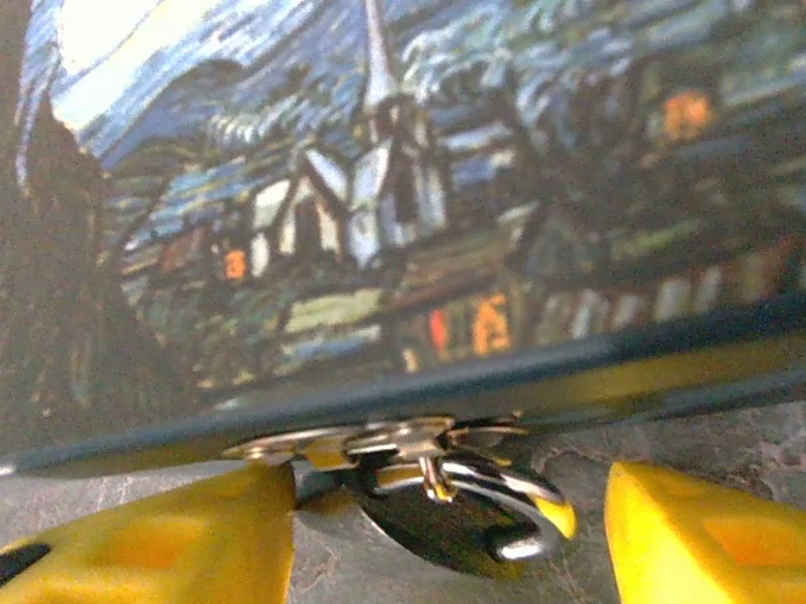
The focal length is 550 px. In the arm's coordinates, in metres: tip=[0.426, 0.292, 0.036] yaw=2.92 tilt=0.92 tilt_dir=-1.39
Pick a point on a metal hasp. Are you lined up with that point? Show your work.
Metal hasp: pixel (432, 454)
Going straight down, the gripper lands at: (454, 487)
Gap right in the picture ≈ 0.004 m
Gap up in the picture ≈ 0.004 m
Picture right, in the arm's axes = (cos(yaw), sin(yaw)) = (cos(2.92), sin(2.92)) = (-0.976, 0.220)
Picture up, in the arm's axes = (-sin(yaw), cos(yaw)) = (-0.220, -0.976)
Move = gap right · picture right + gap up · picture up = 0.004 · (-0.976, 0.220) + 0.004 · (-0.220, -0.976) = (-0.005, -0.003) m
Goal = tip + move = (0.426, 0.292) + (-0.005, -0.003) = (0.421, 0.289) m
Length of the move = √((-0.005)² + (-0.003)²) = 0.006 m
Lined up (within 0.02 m)? 0.006 < 0.02, so yes
